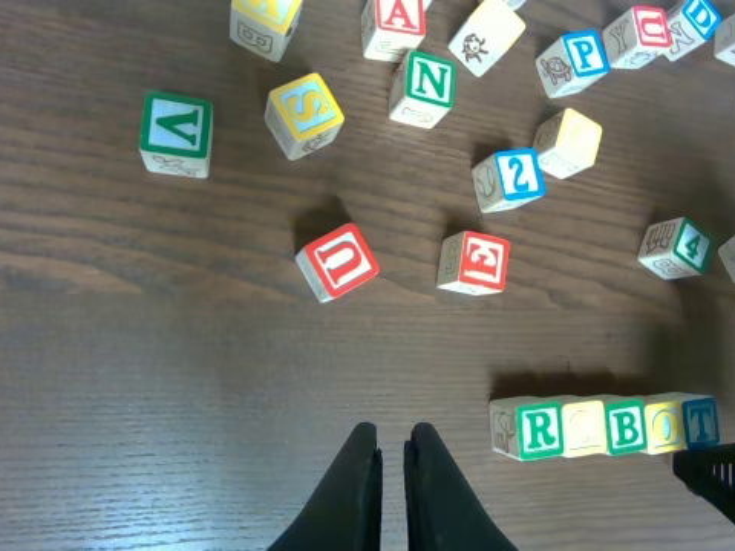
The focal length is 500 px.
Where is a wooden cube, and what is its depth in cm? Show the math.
Pixel: (176, 127)
Endpoints: (172, 173), (180, 97)
Span in the image = sqrt((180 - 172)^2 + (173 - 97)^2) = 76 px
Real span ≈ 3.7 cm
Depth = focal length * real span / span in the image = 500 * 3.7 / 76 = 24.3 cm
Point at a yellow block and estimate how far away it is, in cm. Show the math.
Pixel: (585, 426)
Endpoints: (582, 402), (585, 455)
Span in the image = sqrt((585 - 582)^2 + (455 - 402)^2) = 53 px
Real span ≈ 3.0 cm
Depth = focal length * real span / span in the image = 500 * 3.0 / 53 = 28.3 cm
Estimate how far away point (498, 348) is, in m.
0.309
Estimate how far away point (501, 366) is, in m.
0.308
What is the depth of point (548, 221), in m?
0.332
